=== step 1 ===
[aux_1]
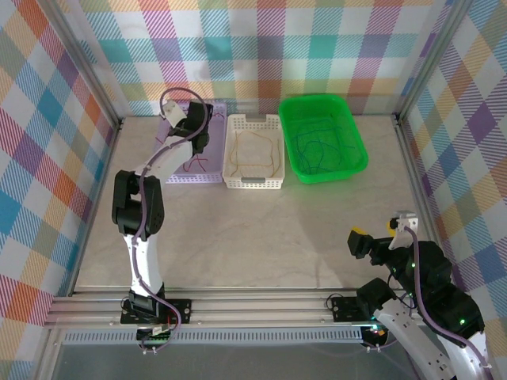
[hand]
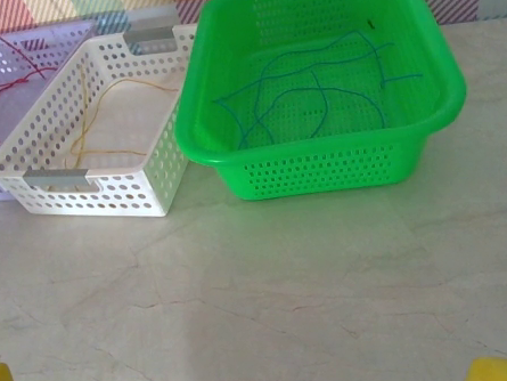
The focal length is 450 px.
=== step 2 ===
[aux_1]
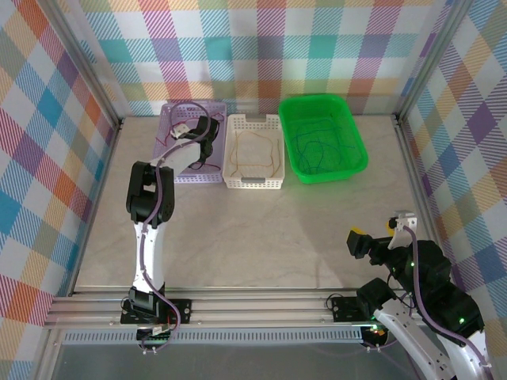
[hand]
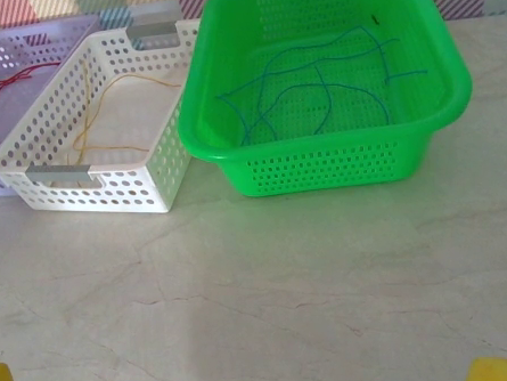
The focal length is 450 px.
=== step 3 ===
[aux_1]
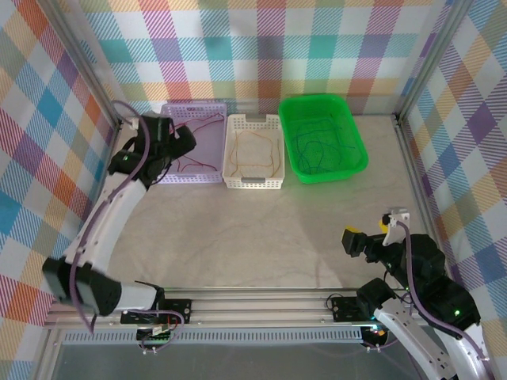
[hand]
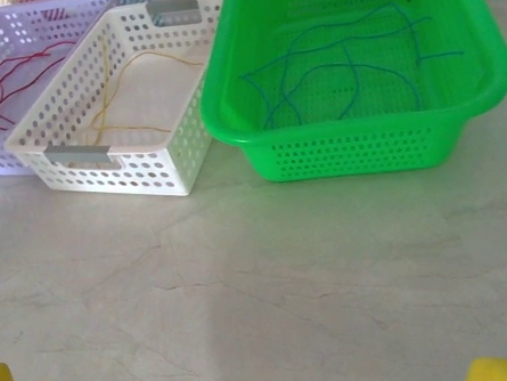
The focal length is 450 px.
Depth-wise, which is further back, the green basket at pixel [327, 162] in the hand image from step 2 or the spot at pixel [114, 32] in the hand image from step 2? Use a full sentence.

Depth comparison of the green basket at pixel [327, 162] in the hand image from step 2 and the spot at pixel [114, 32] in the hand image from step 2: the farther is the spot at pixel [114, 32] in the hand image from step 2.

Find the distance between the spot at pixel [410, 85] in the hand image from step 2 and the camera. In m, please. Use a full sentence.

Seen from the camera, the spot at pixel [410, 85] in the hand image from step 2 lies at a depth of 0.511 m.

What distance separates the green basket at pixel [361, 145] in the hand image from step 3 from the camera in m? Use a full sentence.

The green basket at pixel [361, 145] in the hand image from step 3 lies at roughly 0.399 m from the camera.

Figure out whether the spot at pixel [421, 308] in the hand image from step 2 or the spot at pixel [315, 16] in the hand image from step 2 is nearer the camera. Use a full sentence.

In the comparison between the spot at pixel [315, 16] in the hand image from step 2 and the spot at pixel [421, 308] in the hand image from step 2, the closer to the camera is the spot at pixel [421, 308] in the hand image from step 2.

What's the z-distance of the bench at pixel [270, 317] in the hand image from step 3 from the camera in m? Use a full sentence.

The z-distance from the camera to the bench at pixel [270, 317] in the hand image from step 3 is 0.373 m.

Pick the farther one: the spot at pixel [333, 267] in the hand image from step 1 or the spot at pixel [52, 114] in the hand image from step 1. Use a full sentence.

In terms of distance to the camera, between the spot at pixel [333, 267] in the hand image from step 1 and the spot at pixel [52, 114] in the hand image from step 1 the larger belongs to the spot at pixel [52, 114] in the hand image from step 1.

